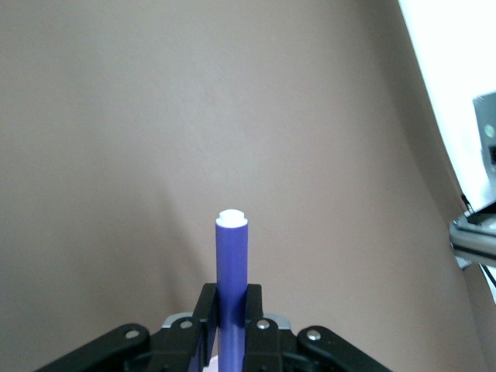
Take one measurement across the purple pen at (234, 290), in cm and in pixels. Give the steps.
Real size ~ 1.4 cm
Opposite edges: (217, 290), (246, 290)
Size in pixels = 246 - 217 = 29 px
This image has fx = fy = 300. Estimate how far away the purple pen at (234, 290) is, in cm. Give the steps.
Depth = focal length * real size / size in pixels = 300 * 1.4 / 29 = 14.5 cm
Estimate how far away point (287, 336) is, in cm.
11.7
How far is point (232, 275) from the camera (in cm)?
14.2
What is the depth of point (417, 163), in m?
0.418
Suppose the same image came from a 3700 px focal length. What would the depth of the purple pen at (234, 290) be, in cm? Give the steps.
Depth = focal length * real size / size in pixels = 3700 * 1.4 / 29 = 178.6 cm
